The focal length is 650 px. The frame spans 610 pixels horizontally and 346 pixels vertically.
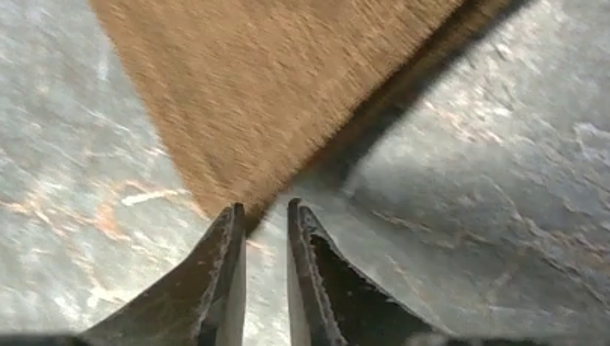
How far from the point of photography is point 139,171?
20.1cm

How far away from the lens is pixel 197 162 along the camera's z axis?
180 mm

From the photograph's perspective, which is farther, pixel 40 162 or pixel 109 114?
pixel 40 162

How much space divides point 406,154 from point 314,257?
45 mm

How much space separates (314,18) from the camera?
0.490ft

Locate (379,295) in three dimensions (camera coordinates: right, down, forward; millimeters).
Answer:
(11, 18, 96)

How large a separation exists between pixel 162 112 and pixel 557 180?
0.108m

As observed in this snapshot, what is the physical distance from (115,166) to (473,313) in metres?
0.122

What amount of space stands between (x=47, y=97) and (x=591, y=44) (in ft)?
0.584

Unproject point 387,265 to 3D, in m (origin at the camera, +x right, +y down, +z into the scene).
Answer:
(0.019, 0.021, 0.153)

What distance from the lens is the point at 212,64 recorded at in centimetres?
17.1

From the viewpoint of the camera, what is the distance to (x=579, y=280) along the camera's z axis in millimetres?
128

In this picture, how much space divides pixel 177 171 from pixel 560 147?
0.108 meters

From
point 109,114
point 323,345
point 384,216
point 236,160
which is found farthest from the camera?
point 109,114

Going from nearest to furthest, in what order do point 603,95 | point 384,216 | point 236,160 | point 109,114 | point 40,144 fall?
point 603,95 < point 384,216 < point 236,160 < point 109,114 < point 40,144

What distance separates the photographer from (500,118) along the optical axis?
131 millimetres

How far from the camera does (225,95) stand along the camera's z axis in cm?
17.0

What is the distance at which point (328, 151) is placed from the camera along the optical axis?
15.7 cm

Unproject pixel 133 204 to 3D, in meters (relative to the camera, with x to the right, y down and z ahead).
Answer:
(-0.055, 0.010, 0.206)

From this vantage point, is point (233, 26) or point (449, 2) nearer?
point (449, 2)

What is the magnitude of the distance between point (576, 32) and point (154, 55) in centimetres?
11.2

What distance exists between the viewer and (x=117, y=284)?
0.715ft

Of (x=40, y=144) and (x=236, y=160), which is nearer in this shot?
(x=236, y=160)
